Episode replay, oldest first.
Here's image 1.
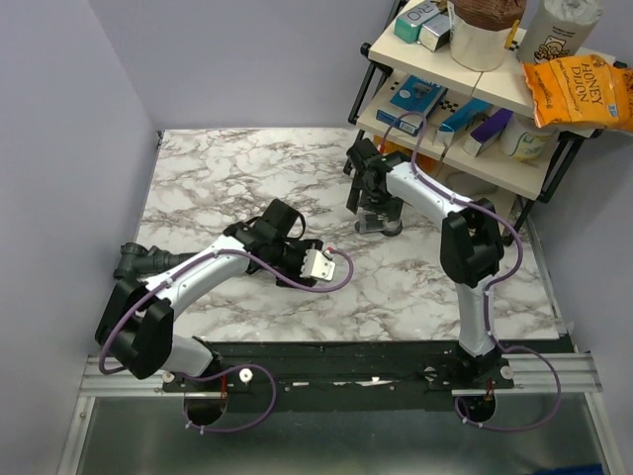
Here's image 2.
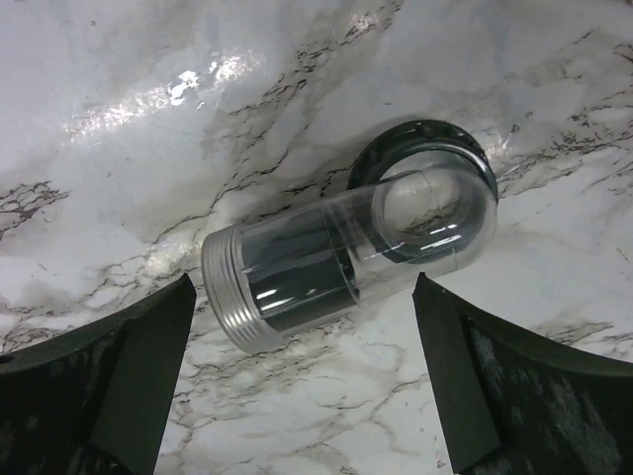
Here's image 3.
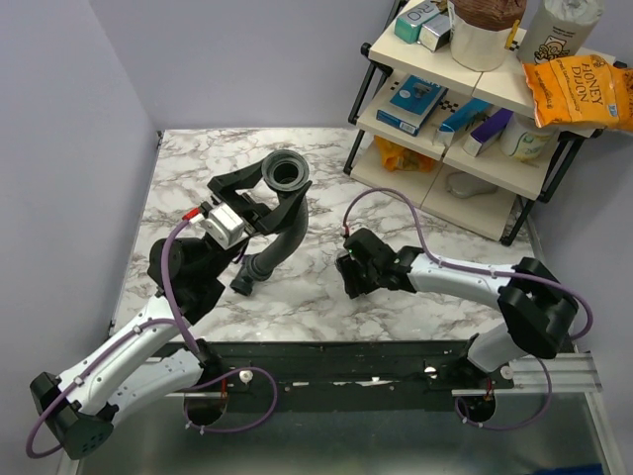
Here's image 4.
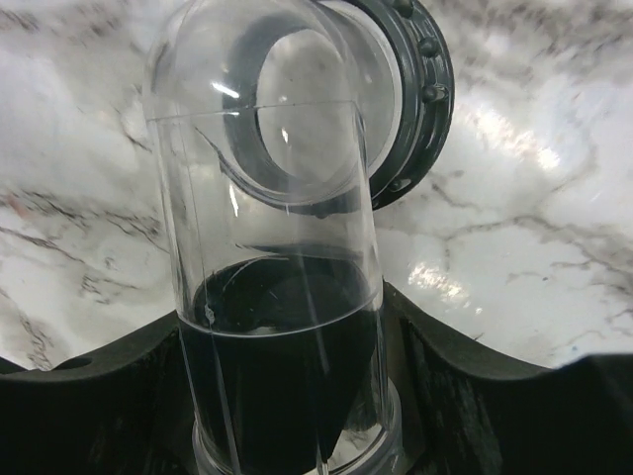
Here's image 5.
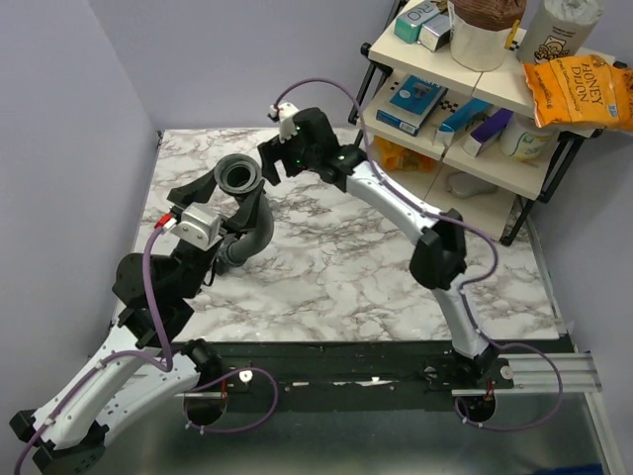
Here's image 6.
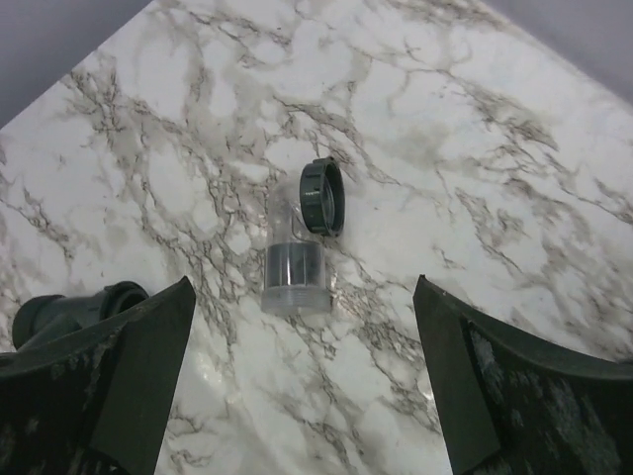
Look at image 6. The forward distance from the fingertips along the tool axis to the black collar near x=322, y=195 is 14.7cm.
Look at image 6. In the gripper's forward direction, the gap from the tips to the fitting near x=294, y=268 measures 10.1cm.
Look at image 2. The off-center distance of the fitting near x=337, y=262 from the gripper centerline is 1.3cm right.
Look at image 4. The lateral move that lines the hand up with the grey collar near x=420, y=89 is 4.3cm right.
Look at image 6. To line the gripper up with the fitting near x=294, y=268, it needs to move 1.3cm left.
